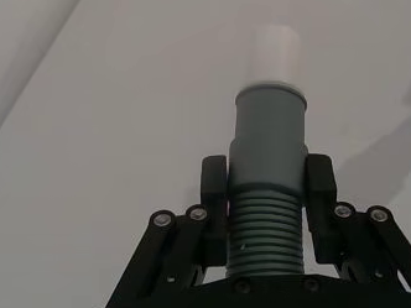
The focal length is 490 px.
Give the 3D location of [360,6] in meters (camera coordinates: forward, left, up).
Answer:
(0.291, -0.097, 0.092)

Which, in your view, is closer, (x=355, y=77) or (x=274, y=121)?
(x=274, y=121)

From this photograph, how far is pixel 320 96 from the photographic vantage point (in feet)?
0.855

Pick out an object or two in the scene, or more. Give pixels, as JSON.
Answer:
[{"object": "spigot", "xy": [278, 51]}]

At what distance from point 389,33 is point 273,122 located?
15.9 cm

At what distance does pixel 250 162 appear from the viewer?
0.152m

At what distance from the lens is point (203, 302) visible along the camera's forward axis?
110 mm

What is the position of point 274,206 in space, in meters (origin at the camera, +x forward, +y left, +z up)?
(0.146, -0.021, -0.015)

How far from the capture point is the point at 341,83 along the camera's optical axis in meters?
0.262

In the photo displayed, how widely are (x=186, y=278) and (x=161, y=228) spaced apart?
2.2cm

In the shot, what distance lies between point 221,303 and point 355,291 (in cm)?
3.0

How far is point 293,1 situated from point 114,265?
192 mm

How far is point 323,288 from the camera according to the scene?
0.357 feet

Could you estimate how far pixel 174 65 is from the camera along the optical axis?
0.292 meters

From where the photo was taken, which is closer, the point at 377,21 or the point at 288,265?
the point at 288,265

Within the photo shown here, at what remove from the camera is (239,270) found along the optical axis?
0.462 ft

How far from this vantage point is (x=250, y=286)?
0.366ft
